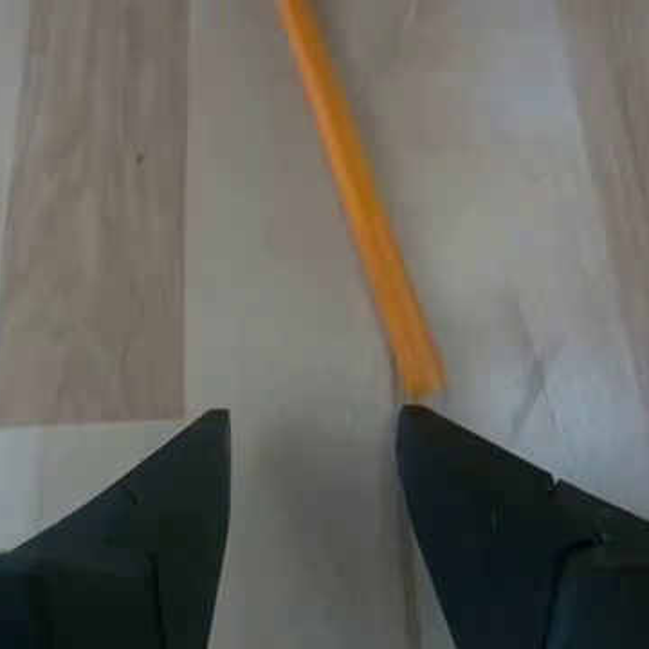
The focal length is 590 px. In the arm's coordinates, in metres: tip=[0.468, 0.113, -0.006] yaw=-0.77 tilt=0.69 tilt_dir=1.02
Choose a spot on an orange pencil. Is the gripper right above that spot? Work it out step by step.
Orange pencil: at (401, 314)
Where the gripper would land: (323, 438)
Error right in the image ≈ 0.017 m
Error up in the image ≈ 0.024 m
Image right, in the arm's axes = (cos(yaw), sin(yaw)) = (cos(-0.77), sin(-0.77)) = (0.718, -0.696)
Image up, in the arm's axes = (-sin(yaw), cos(yaw)) = (0.696, 0.718)
Move = error right × image right + error up × image up = 0.017 × (0.718, -0.696) + 0.024 × (0.696, 0.718) = (0.029, 0.005) m
New position = tip + move = (0.468, 0.113) + (0.029, 0.005) = (0.497, 0.118) m
Distance to move = √(0.029² + 0.005²) = 0.029 m
Lined up (within 0.02 m)? 0.029 ≥ 0.02, so no
